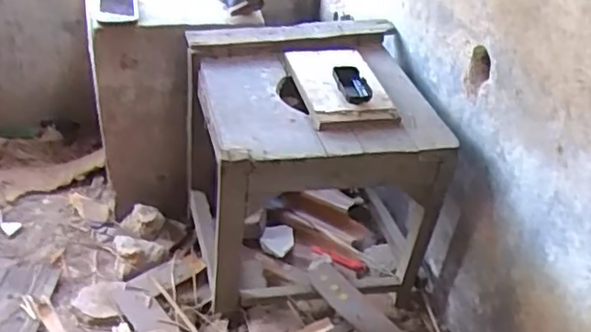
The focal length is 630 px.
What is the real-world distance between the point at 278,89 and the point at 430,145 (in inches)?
12.02

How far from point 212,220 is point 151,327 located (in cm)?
31.5

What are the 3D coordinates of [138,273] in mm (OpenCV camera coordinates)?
(-331, 227, 1317)

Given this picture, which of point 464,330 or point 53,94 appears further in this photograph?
point 53,94

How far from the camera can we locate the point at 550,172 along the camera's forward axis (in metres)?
0.965

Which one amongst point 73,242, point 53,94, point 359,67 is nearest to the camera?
point 359,67

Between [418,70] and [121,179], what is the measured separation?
745 millimetres

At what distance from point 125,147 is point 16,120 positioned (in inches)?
15.65

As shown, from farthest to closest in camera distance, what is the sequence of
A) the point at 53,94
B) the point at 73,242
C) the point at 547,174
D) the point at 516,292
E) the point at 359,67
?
1. the point at 53,94
2. the point at 73,242
3. the point at 359,67
4. the point at 516,292
5. the point at 547,174

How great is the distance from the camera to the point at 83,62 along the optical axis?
1496 millimetres

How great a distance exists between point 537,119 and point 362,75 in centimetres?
35.0

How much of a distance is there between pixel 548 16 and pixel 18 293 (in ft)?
3.616

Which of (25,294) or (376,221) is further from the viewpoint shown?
(376,221)

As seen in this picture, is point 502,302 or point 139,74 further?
point 139,74

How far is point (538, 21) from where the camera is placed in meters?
0.952

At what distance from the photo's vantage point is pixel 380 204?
4.827 ft

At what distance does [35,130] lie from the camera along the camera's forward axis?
163.5 cm

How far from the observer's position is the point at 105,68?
1.403 m

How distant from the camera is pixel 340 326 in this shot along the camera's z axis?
49.89 inches

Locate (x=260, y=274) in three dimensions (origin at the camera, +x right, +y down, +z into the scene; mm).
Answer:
(-77, 235, 1356)

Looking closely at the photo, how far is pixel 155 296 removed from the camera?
1.261 metres

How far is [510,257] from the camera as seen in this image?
109.2 centimetres

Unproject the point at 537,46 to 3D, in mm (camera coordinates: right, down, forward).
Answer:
(373, -185, 966)
